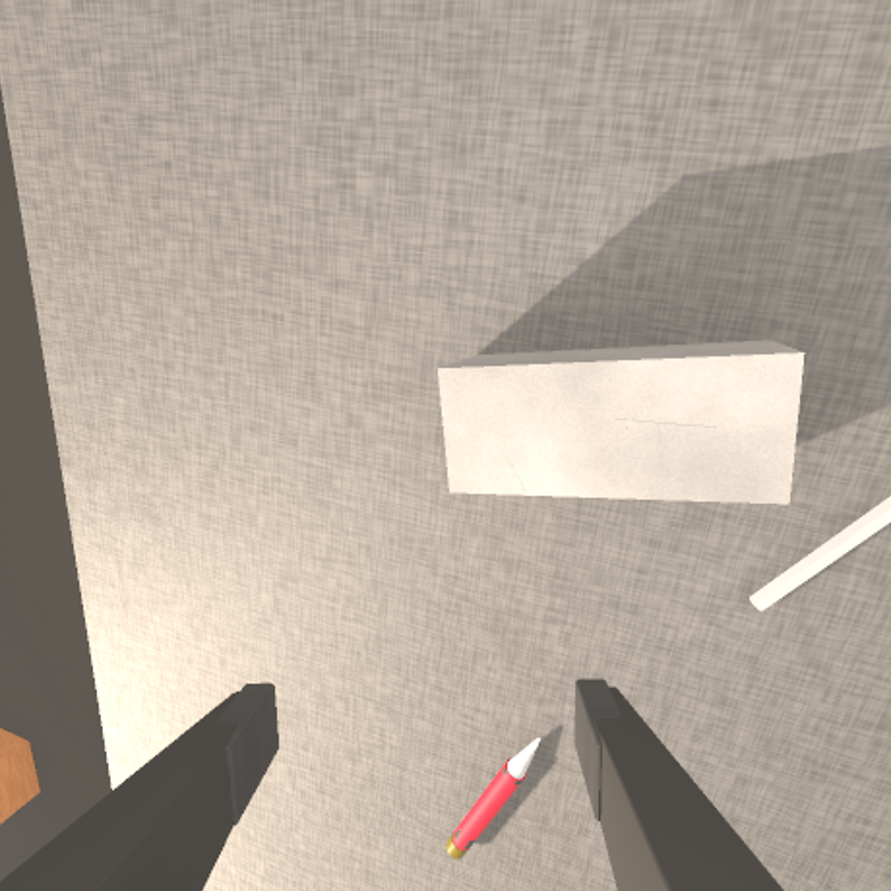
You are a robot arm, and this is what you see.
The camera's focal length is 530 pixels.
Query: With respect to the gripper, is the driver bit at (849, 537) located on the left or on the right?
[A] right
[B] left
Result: A
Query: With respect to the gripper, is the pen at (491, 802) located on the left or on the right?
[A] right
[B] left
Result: A
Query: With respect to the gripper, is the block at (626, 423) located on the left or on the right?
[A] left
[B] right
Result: B
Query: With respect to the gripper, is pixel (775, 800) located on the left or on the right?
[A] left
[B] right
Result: B
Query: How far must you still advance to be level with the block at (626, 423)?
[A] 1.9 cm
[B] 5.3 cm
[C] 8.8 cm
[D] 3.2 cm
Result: B
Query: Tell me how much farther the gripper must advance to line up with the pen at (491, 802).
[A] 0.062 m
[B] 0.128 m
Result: B
